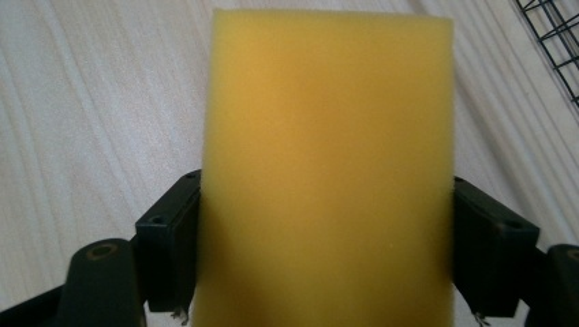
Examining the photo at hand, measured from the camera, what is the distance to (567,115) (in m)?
0.114

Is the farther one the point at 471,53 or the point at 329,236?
the point at 471,53

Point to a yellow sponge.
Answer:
(328, 149)

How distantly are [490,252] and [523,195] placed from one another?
0.201ft

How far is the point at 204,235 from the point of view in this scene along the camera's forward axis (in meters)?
0.078

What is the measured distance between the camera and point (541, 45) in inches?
4.58

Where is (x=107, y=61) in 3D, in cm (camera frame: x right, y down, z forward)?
(-7.1, -4.0, 11.5)

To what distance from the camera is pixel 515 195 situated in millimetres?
110

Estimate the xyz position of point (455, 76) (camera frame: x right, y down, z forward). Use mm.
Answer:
(65, -34, 115)

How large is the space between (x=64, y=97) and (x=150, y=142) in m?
0.039

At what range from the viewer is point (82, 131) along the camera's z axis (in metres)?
0.113

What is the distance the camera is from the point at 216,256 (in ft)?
0.252

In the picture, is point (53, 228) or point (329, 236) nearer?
point (329, 236)

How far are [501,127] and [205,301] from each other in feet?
0.395

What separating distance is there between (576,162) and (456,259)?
0.077m

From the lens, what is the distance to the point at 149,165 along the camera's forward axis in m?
0.111

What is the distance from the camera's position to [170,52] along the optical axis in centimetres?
11.6

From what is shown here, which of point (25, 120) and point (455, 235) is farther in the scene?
point (25, 120)
